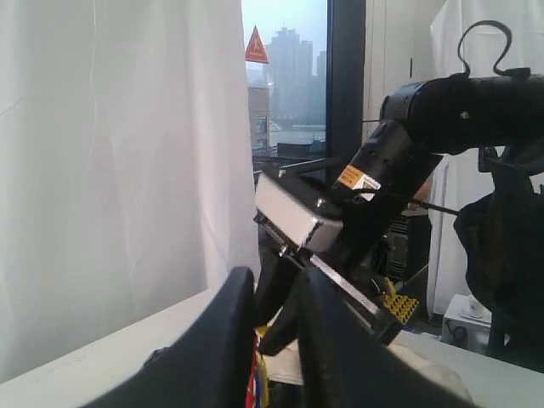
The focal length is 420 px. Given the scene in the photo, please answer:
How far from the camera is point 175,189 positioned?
0.94 metres

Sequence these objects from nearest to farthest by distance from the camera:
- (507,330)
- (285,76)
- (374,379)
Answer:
(374,379), (507,330), (285,76)

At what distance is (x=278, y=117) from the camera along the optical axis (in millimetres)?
2235

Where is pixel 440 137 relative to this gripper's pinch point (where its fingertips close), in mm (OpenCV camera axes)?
(145, -73, 243)

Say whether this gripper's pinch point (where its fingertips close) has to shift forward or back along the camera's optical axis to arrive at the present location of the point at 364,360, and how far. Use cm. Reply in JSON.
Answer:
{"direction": "back", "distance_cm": 4.8}

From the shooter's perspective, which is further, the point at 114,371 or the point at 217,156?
the point at 217,156

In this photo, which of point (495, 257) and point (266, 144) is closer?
point (495, 257)

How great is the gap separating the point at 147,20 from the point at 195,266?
0.57 metres

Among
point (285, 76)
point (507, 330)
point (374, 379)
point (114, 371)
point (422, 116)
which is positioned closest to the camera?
point (374, 379)

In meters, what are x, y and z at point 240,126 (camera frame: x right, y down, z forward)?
(-0.078, -0.150, 1.068)

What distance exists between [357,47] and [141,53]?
1847 mm

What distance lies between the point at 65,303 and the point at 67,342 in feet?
0.29

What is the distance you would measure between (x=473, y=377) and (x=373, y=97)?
212.4 centimetres

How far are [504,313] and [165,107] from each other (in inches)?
36.25

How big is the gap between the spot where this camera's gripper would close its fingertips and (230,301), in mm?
28

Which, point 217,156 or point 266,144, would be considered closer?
point 217,156

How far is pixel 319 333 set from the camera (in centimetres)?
8.2

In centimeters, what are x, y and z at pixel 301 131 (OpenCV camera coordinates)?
(17.5, -30.6, 239.0)

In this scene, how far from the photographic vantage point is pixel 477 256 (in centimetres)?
120.2

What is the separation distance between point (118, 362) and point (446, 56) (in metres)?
2.18

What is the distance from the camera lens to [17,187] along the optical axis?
2.182ft

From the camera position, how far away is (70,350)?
81.8 cm

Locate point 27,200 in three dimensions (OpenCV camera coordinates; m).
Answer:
(-0.392, 0.025, 0.681)

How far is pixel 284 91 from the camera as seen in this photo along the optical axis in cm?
222.6

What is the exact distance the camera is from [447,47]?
224.8 centimetres

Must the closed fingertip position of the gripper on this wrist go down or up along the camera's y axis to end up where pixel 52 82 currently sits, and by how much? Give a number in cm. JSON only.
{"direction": "up", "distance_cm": 19.7}

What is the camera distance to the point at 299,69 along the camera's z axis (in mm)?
2265
